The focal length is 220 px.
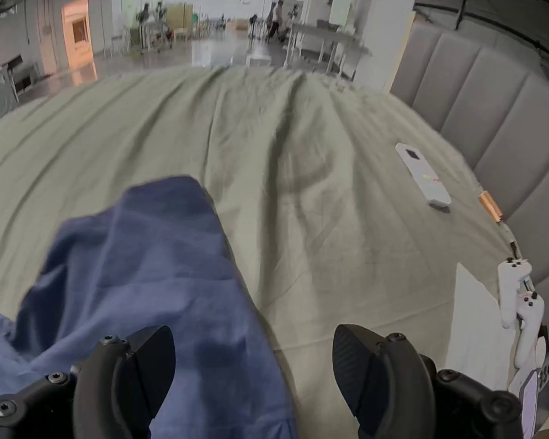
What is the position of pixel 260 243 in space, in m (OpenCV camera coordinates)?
(-0.011, 0.019, 0.176)

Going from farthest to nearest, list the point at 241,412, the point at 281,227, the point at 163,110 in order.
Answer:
1. the point at 163,110
2. the point at 281,227
3. the point at 241,412

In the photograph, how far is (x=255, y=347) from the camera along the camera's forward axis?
0.118m

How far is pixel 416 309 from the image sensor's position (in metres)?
0.160

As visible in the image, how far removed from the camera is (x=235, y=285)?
143mm

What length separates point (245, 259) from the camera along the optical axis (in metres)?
0.165

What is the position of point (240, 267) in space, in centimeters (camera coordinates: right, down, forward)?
(-2.6, 3.7, 16.0)

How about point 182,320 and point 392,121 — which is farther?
point 392,121

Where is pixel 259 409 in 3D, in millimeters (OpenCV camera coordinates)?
(-6, 111, 94)

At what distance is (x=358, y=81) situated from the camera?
2475 mm

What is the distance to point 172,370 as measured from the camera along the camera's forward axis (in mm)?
111

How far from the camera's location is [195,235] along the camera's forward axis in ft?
0.535

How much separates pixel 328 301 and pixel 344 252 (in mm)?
50

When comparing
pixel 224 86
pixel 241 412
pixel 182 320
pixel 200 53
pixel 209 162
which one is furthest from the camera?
pixel 200 53

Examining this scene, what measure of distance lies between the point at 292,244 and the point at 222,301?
7.6 cm

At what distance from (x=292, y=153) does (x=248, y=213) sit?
0.117 metres

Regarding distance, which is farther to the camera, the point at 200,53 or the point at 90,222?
the point at 200,53

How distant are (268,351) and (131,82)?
0.676 metres

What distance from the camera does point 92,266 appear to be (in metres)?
0.130

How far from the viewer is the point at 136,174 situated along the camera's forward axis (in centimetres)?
20.4

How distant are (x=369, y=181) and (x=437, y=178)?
0.500ft

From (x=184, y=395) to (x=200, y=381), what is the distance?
0.046 feet

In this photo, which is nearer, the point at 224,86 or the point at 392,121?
the point at 224,86
